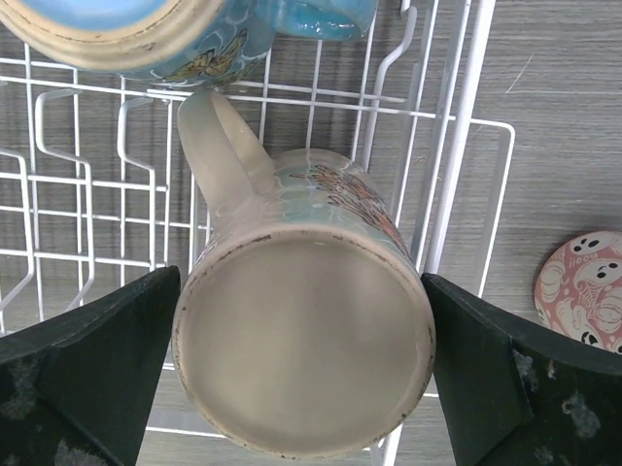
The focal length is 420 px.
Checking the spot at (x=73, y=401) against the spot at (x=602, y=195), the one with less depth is the spot at (x=73, y=401).
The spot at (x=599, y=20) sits 26 cm from the camera.
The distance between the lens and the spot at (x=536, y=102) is 27 cm.
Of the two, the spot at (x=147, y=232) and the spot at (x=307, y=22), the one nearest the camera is the spot at (x=307, y=22).
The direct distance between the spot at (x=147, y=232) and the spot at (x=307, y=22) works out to 18 cm.
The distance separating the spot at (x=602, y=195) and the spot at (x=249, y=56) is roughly 26 cm.
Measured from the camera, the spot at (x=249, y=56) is 19 cm away.
